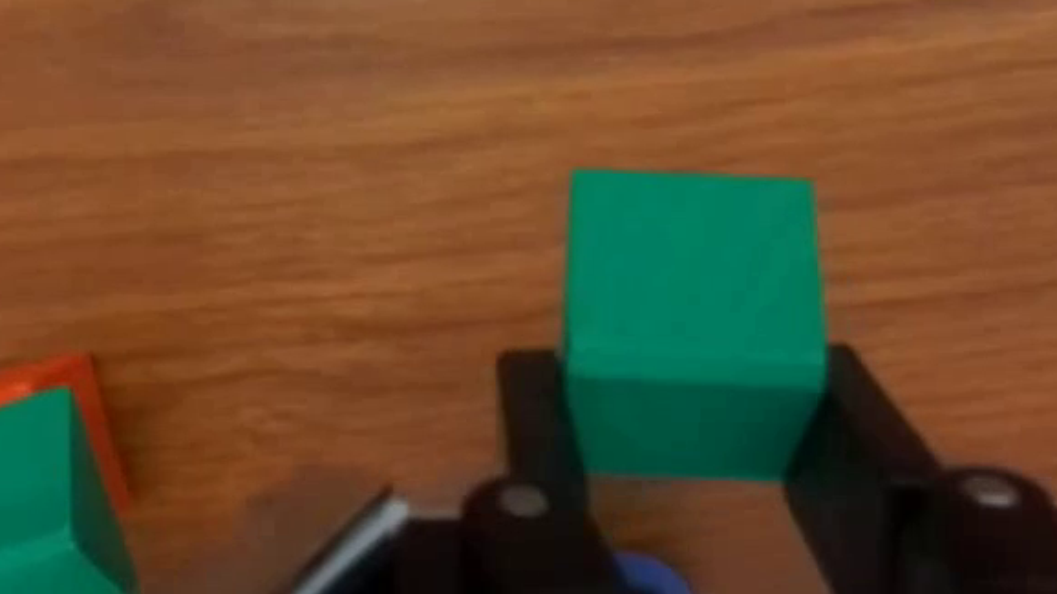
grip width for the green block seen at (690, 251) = 3 centimetres
